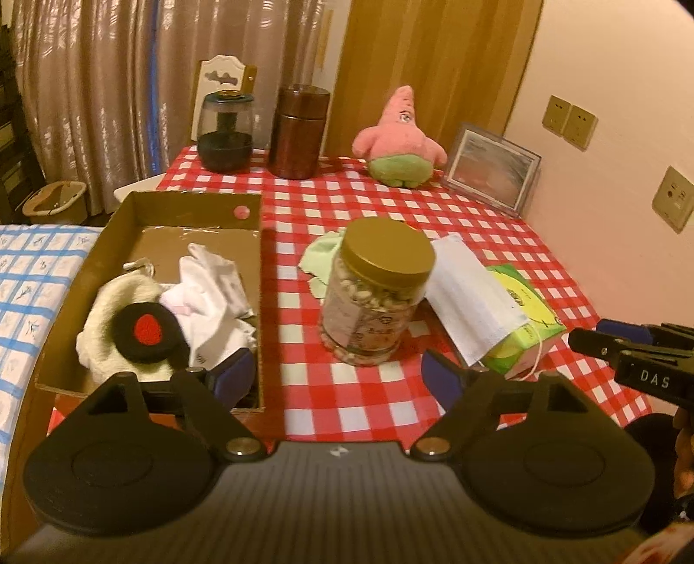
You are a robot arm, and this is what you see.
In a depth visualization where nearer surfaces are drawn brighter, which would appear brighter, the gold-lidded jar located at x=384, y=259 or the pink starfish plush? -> the gold-lidded jar
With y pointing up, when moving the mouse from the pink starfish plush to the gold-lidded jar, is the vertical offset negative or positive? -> negative
